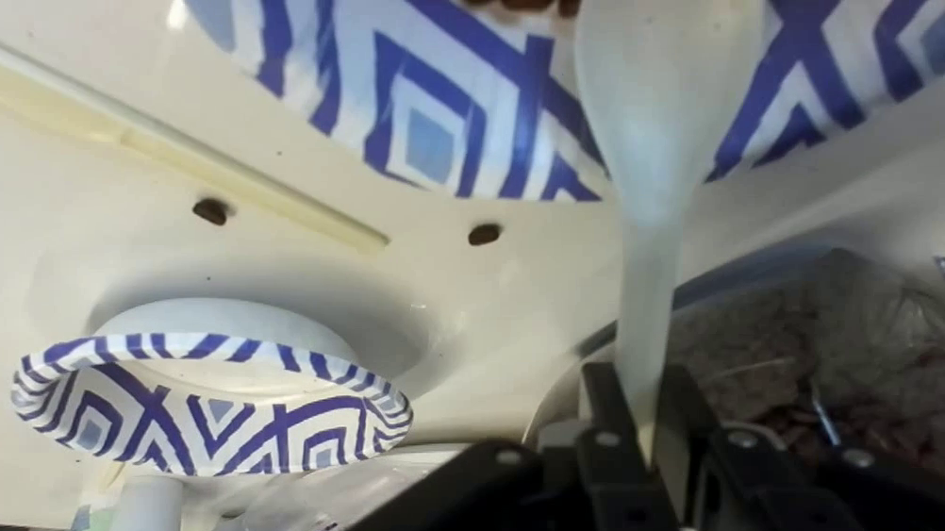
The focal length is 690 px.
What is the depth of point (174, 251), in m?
0.23
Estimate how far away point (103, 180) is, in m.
0.20
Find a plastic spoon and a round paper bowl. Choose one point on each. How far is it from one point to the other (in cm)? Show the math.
Plastic spoon: pixel (667, 53), depth ≈ 12.9 cm
Round paper bowl: pixel (113, 411), depth ≈ 30.6 cm
Offset in the image plane ≈ 22.1 cm
Depth offset = 30.6 - 12.9 = 17.7 cm
Distance = √(offset in the image plane² + depth offset²) = √(22.1² + 17.7²) = 28.3 cm
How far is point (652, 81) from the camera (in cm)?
13.1
